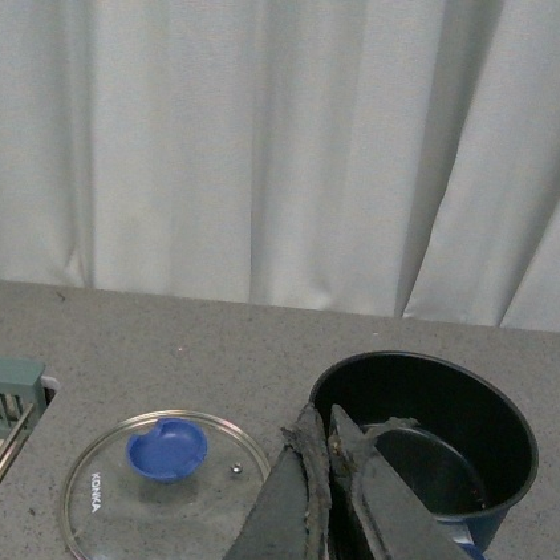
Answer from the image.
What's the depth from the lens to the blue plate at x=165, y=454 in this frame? About 40.9 centimetres from the camera.
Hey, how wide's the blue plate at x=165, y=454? Best guess: 5.9 centimetres.
